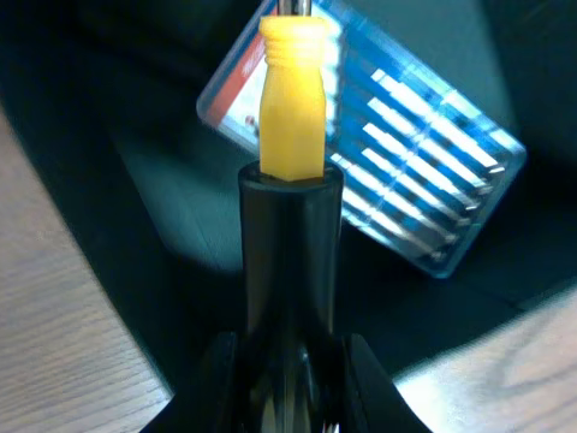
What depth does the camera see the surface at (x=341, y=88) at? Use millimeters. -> 167 millimeters.
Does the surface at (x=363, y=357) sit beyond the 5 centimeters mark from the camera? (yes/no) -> Yes.
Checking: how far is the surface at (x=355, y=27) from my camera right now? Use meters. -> 0.165 meters.
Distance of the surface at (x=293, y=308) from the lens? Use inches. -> 2.8 inches.
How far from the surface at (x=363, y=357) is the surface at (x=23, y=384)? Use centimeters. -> 18.0 centimeters.
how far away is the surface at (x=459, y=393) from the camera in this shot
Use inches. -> 8.9 inches.
